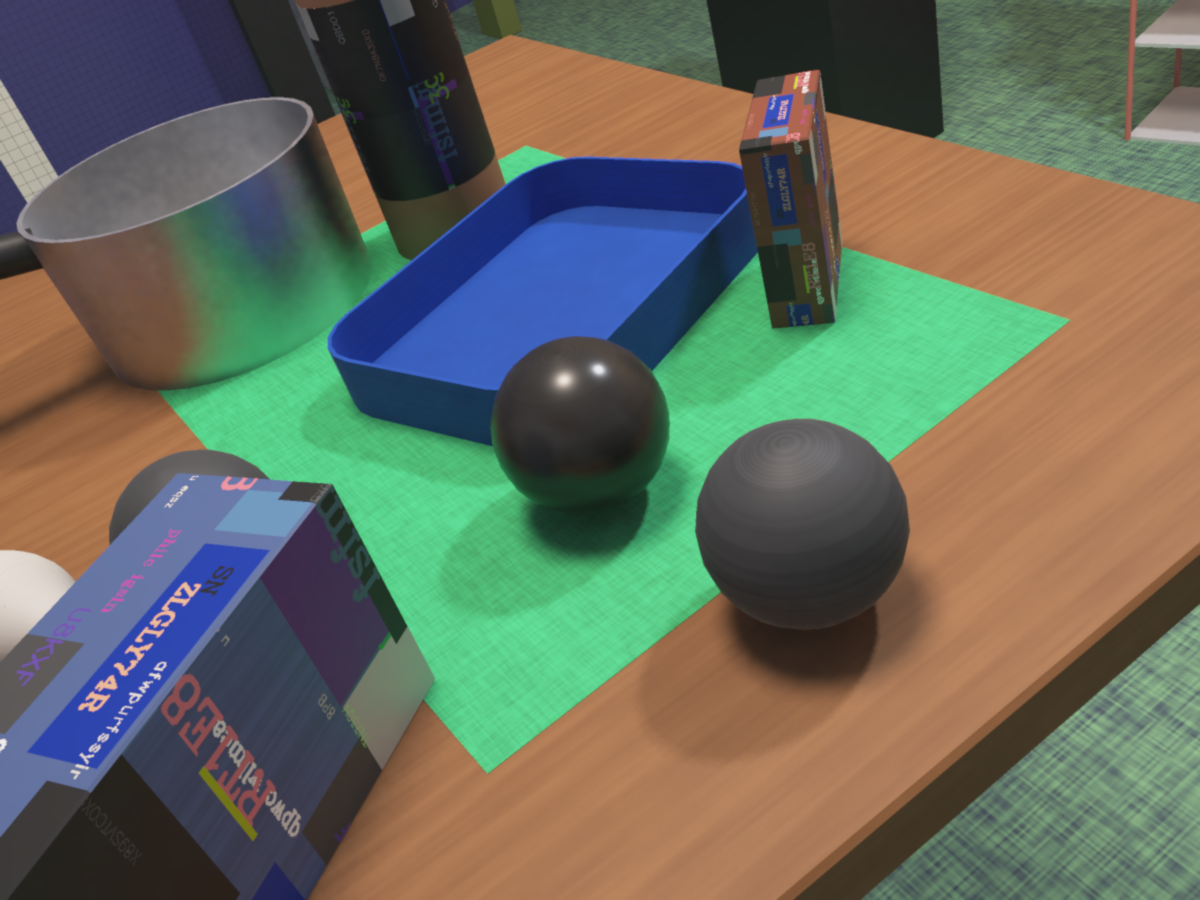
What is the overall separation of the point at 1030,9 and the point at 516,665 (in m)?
2.74

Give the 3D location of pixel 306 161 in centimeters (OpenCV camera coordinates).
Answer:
(-15.7, -15.4, 58.1)

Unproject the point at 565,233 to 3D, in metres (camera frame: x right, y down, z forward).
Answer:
(-0.020, -0.124, 0.619)

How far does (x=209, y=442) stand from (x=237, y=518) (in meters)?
0.24

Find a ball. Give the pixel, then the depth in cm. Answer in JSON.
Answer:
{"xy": [580, 425], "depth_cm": 38.1}

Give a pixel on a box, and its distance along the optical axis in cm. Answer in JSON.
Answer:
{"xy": [793, 199], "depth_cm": 45.2}

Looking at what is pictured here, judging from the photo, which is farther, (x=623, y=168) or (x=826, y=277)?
(x=623, y=168)

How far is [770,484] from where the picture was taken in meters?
0.32

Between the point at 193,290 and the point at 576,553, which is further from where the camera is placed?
the point at 193,290

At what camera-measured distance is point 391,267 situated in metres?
0.65

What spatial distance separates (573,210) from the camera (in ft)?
2.10

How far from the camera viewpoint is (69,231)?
637mm

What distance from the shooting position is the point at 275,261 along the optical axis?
572mm

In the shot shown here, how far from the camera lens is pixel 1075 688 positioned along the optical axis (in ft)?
1.08

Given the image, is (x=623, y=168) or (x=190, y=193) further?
(x=190, y=193)

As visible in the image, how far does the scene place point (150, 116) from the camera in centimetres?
332.2

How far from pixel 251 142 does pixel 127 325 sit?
0.17m

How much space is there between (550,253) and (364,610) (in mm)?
312

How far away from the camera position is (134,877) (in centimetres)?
26.3
